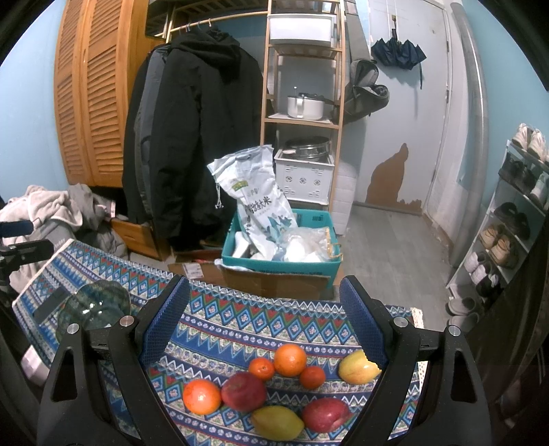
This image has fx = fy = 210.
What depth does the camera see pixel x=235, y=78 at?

Approx. 70.9 centimeters

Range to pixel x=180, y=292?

Approx. 9.7 centimeters

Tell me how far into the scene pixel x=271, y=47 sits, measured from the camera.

Approx. 61.5 centimeters

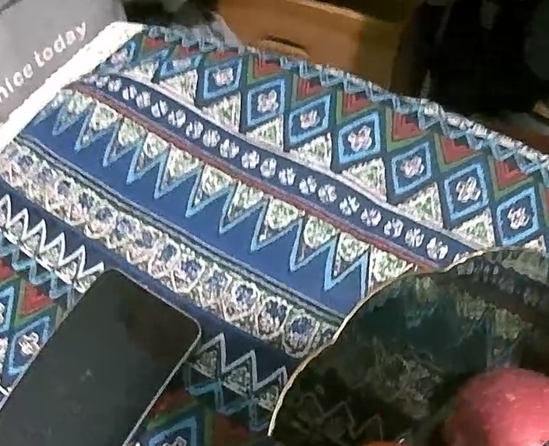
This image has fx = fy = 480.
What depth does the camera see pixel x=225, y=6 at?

Approx. 77.1 centimeters

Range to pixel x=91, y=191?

Approx. 29.4 centimeters

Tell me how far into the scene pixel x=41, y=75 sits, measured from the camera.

Approx. 36.0 centimeters

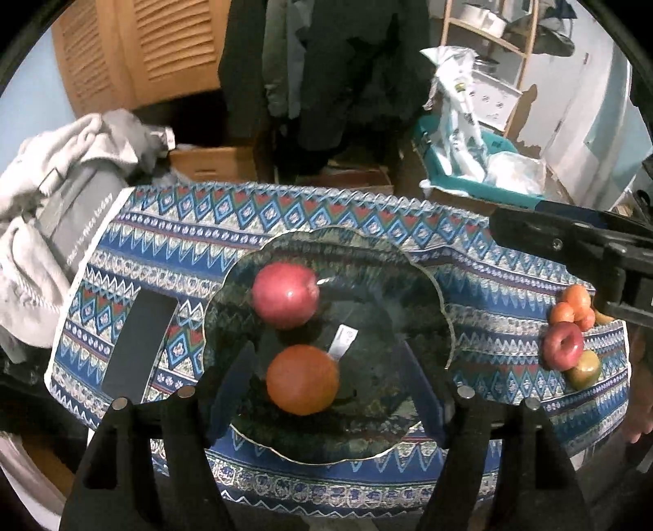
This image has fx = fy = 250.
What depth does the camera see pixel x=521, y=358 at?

Approx. 25.4 centimeters

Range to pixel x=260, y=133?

Approx. 51.3 centimeters

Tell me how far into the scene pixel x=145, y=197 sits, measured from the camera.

Approx. 34.2 centimeters

